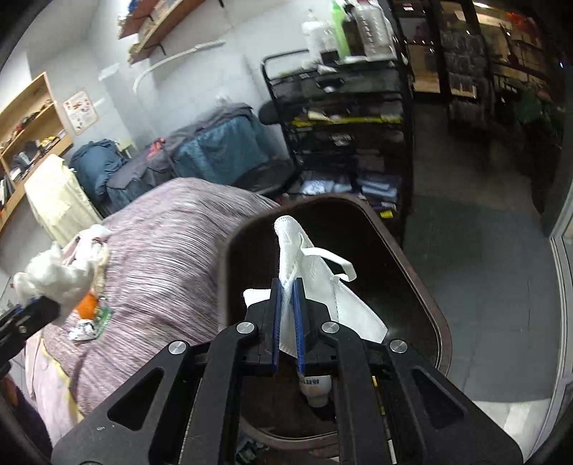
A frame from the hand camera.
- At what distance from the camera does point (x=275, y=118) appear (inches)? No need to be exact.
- 35 inches
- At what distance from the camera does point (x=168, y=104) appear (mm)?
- 1445 millimetres
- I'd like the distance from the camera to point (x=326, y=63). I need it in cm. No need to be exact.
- 41 centimetres
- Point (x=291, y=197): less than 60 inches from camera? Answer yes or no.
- yes
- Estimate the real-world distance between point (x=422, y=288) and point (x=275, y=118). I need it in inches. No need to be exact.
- 37 inches
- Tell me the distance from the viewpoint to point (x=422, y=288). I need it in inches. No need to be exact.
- 7 inches
